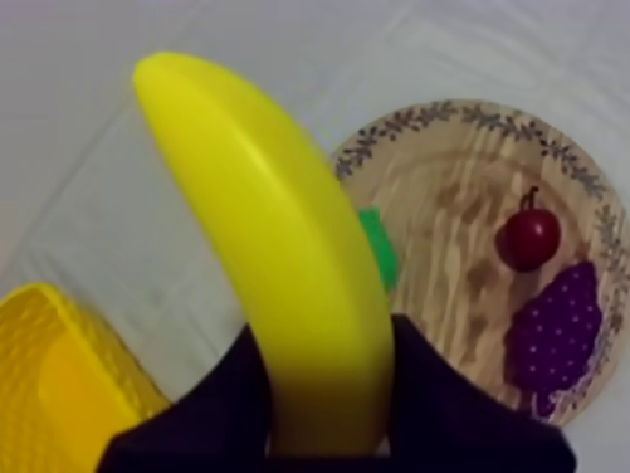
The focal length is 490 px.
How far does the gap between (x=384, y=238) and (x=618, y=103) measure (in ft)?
0.980

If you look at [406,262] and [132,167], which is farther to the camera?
[132,167]

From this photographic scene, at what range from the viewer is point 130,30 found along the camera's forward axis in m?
0.484

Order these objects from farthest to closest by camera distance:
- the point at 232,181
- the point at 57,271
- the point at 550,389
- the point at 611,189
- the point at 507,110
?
the point at 57,271 → the point at 507,110 → the point at 611,189 → the point at 550,389 → the point at 232,181

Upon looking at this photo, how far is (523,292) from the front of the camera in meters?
0.405

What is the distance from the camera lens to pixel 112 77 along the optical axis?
51.0cm

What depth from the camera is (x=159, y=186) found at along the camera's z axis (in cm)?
51.0

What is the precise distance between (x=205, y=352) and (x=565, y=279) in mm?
335

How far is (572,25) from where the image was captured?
0.456 meters

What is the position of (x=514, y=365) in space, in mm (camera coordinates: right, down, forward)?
(162, 104, 361)

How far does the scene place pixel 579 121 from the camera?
42.9cm

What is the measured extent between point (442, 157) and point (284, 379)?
38.1cm

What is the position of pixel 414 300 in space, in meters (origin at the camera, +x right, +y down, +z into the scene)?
(0.088, 0.056, 0.423)

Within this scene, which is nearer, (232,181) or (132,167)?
(232,181)

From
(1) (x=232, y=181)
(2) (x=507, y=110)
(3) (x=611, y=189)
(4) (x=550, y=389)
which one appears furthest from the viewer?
(2) (x=507, y=110)

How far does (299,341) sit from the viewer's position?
0.099 metres

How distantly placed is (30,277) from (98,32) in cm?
30.4

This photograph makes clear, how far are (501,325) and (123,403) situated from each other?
32.0 cm

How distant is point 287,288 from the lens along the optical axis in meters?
0.095

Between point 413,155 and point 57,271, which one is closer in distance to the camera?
point 413,155

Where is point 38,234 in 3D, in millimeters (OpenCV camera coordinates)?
(-346, -3, 538)

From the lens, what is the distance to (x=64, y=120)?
1.615ft

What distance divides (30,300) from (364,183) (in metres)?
0.332
